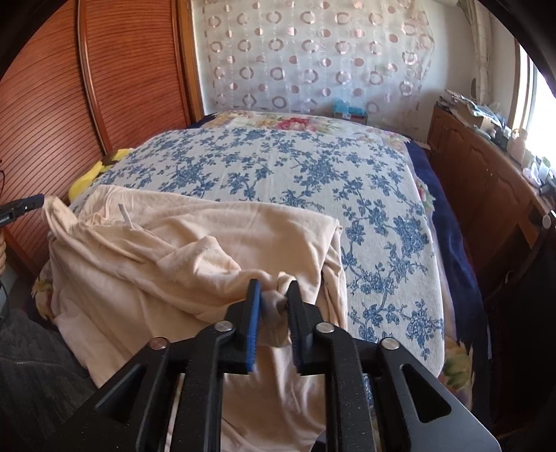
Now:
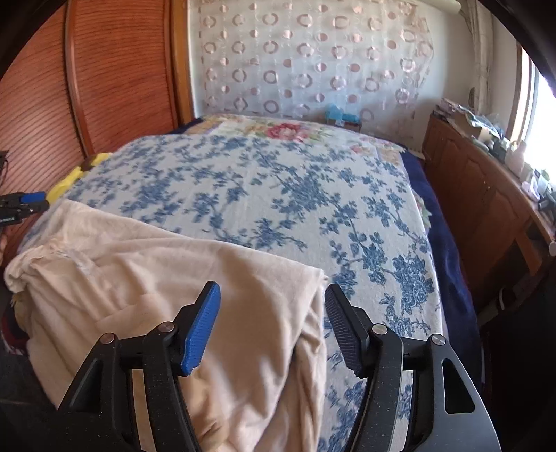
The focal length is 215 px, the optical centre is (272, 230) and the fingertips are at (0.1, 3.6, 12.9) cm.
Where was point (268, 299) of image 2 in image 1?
[300, 234]
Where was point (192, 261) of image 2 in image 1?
[237, 216]
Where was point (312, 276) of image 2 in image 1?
[331, 221]
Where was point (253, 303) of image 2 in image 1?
[288, 239]
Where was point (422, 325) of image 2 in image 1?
[421, 267]
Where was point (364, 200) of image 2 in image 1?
[368, 176]
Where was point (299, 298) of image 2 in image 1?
[323, 233]
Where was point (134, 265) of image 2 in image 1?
[187, 222]
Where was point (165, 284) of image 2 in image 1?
[216, 234]
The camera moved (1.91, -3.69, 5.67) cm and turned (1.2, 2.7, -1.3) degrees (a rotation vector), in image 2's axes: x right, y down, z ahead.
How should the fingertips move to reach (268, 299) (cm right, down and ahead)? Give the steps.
In image 1: (300, 234)
Lens distortion: small
Without the rotation = (300, 234) rotated by (-1.2, -2.7, 1.3) degrees = (290, 239)
Disparity in y = 239 - 299 = -60 px
Pixels from centre = 239 - 230 = 9 px
Depth = (focal length * move down - pixels from centre * move ahead) / disparity = (215 * (-3.69) - 9 * 5.67) / (-60) = (-793.35 - 51.03) / (-60) = -844.38 / (-60) = 14.1 cm
Right of the camera ≈ -0.3 cm
Down from the camera ≈ 4.7 cm
Offset = (right, down, depth) - fingertips = (-0.3, 4.7, 14.1) - (0.1, 3.6, 12.9) = (-0.4, 1.1, 1.2) cm
Between the fingers? maybe
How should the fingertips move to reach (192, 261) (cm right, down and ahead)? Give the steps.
In image 1: (237, 216)
Lens distortion: small
Without the rotation = (237, 216) rotated by (-1.2, -2.7, 1.3) degrees = (227, 220)
Disparity in y = 220 - 261 = -41 px
Pixels from centre = 220 - 230 = -10 px
Depth = (focal length * move down - pixels from centre * move ahead) / disparity = (215 * (-3.69) - (-10) * 5.67) / (-41) = (-793.35 - (-56.7)) / (-41) = -736.65 / (-41) = 18.0 cm
Right of the camera ≈ -7.1 cm
Down from the camera ≈ 2.7 cm
Offset = (right, down, depth) - fingertips = (-7.1, 2.7, 18.0) - (0.1, 3.6, 12.9) = (-7.2, -0.9, 5.1) cm
Between the fingers? no
